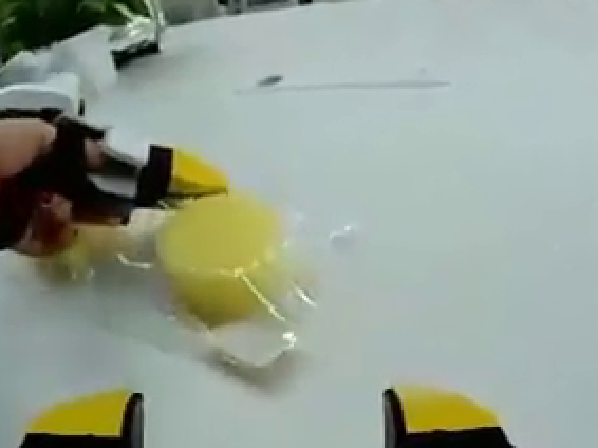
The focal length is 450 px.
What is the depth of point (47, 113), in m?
0.281
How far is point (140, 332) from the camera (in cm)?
27.7
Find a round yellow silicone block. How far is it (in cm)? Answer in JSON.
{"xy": [220, 248], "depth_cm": 26.9}
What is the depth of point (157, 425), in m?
0.214
